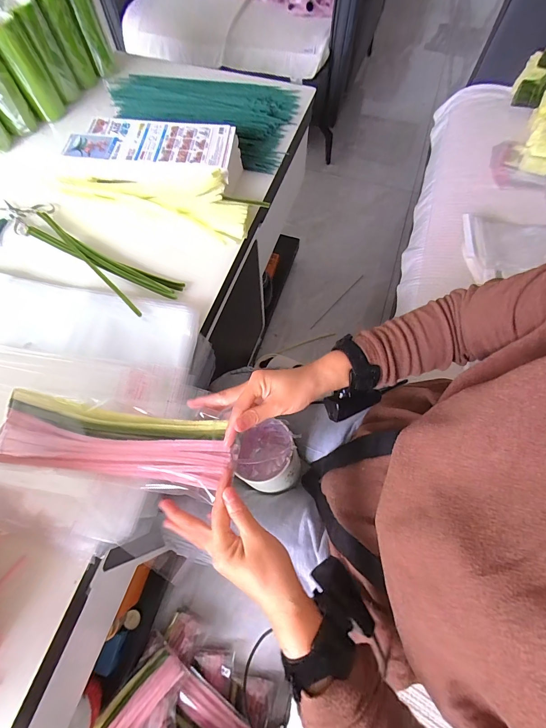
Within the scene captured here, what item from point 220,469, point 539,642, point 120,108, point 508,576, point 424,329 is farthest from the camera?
point 120,108

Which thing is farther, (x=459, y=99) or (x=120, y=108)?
(x=459, y=99)

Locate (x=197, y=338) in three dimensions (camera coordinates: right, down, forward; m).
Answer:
(-0.110, -0.036, 0.467)

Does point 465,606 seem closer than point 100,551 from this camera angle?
Yes

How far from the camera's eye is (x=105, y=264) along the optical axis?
1.700ft

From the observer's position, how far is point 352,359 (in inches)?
14.75

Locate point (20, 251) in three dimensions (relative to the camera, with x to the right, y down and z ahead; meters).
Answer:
(-0.429, -0.192, 0.547)

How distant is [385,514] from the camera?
29.0 centimetres

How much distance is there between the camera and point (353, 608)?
0.32m

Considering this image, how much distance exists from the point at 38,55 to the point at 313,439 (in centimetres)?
91.2

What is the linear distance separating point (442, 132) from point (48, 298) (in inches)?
47.36

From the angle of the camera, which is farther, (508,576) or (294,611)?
(294,611)

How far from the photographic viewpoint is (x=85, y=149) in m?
0.56

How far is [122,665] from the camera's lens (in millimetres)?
691

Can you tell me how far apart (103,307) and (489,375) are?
1.662ft

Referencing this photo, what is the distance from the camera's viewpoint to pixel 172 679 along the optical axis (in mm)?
678

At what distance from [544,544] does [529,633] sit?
4.7 cm

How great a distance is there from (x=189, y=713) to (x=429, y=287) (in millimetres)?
1073

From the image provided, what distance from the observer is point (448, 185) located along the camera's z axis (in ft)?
2.91

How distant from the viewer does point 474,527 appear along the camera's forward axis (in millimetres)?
220

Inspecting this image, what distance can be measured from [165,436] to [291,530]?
0.26 meters

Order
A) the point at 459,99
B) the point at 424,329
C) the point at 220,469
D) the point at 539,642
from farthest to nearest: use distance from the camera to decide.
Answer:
the point at 459,99 → the point at 424,329 → the point at 220,469 → the point at 539,642

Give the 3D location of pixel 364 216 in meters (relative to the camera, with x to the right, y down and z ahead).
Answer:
(0.389, -0.626, 1.369)
